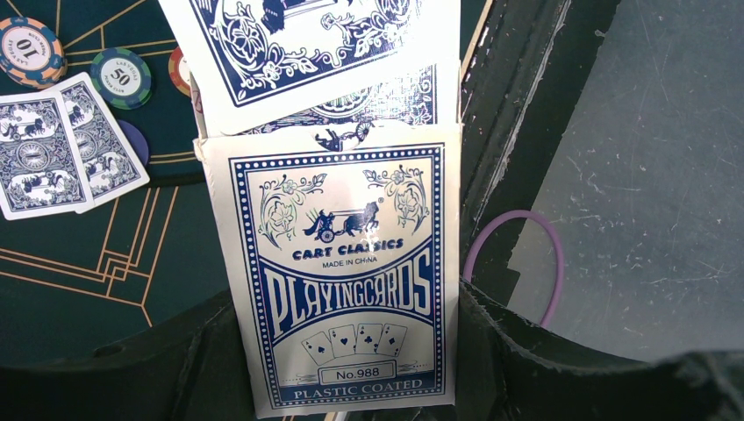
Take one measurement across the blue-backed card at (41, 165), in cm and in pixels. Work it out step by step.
Real size ≈ 8.8 cm
Edge pixels: (33, 94), (48, 214)
Size in the image = √((48 − 33)² + (214 − 94)²) = 121 px
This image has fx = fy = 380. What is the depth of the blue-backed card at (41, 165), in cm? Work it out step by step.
Distance = focal length × real size / size in the image = 380 × 8.8 / 121 = 27.6 cm
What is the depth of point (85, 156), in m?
0.280
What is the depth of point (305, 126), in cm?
9.1
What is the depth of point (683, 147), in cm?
38.8
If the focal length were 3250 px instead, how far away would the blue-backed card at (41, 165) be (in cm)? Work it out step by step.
Distance = focal length × real size / size in the image = 3250 × 8.8 / 121 = 236.4 cm
